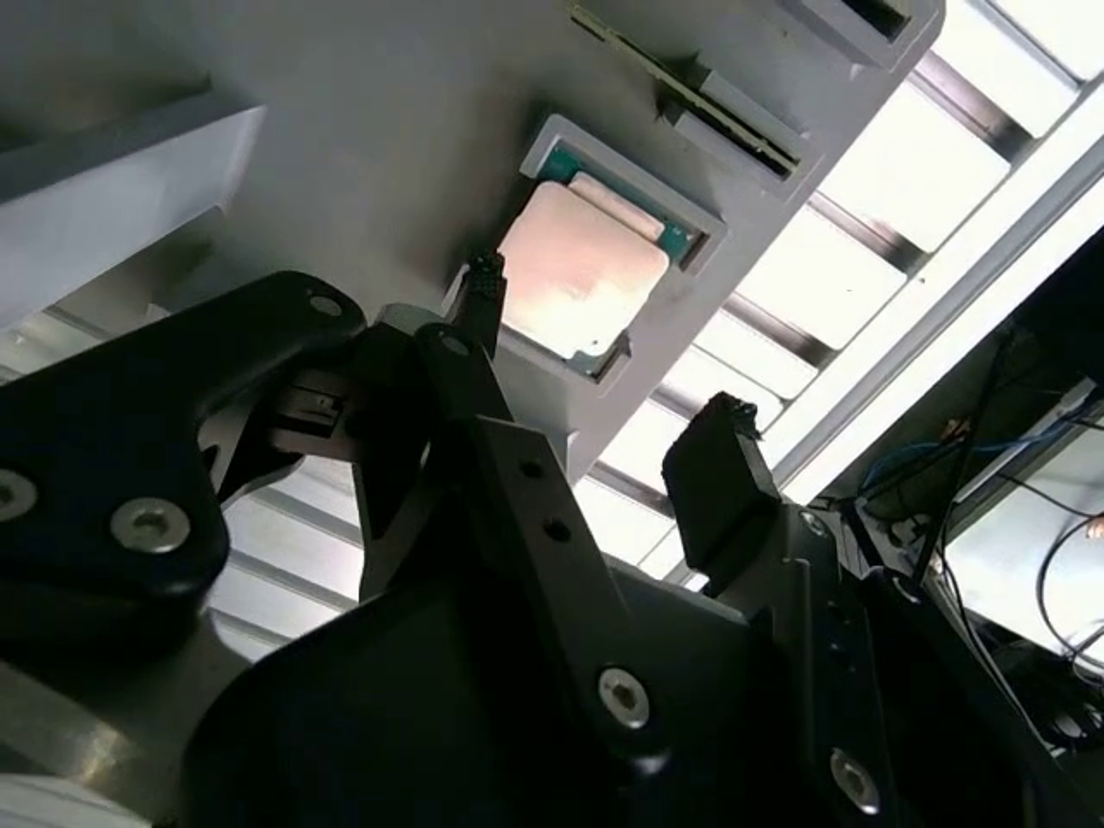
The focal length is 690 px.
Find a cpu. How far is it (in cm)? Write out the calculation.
Pixel: (578, 266)
Edges: (504, 236), (632, 318)
Apparent size = sqrt((632 - 504)^2 + (318 - 236)^2) = 152 px
True size: about 4.3 cm
Distance from the camera = focal length * true size / apparent size = 690 * 4.3 / 152 = 19.5 cm
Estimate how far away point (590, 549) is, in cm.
7.9
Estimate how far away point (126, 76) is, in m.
0.182
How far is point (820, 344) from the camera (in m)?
0.228
